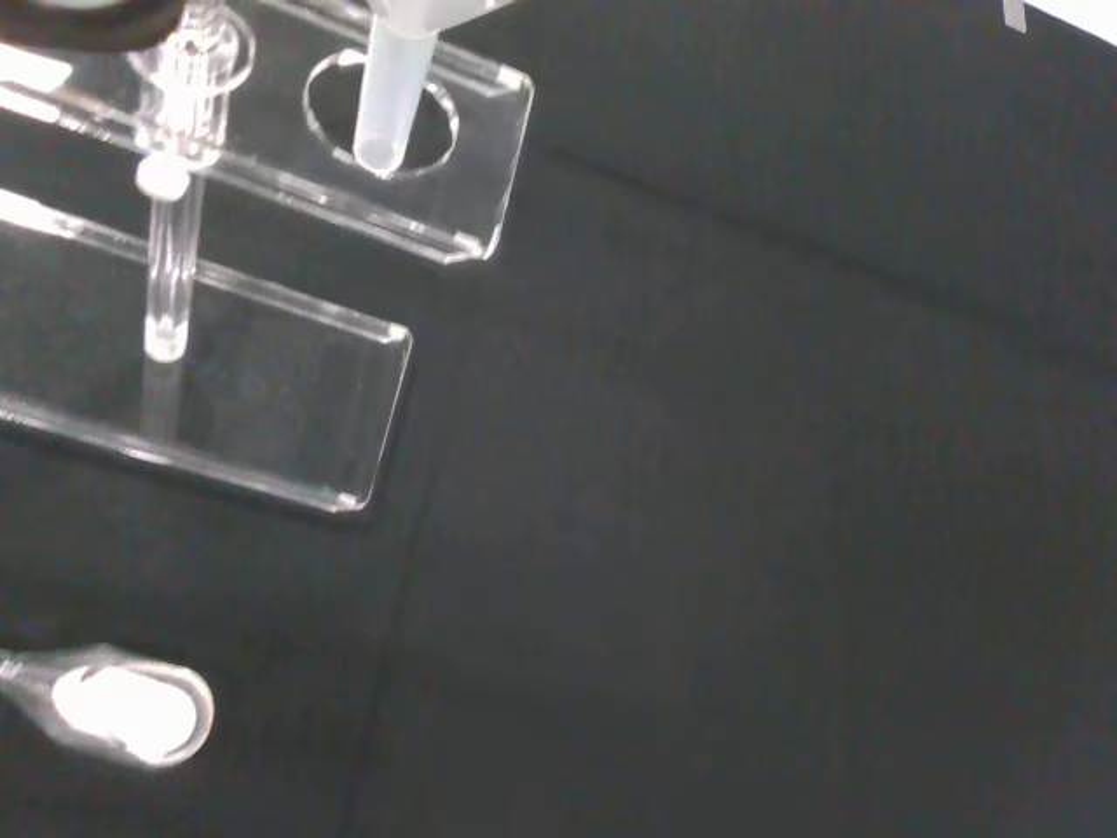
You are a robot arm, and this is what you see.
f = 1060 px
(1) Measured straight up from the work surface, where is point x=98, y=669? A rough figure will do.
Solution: 2 cm
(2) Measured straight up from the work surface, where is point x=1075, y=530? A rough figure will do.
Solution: 0 cm
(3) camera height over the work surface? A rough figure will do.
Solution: 43 cm
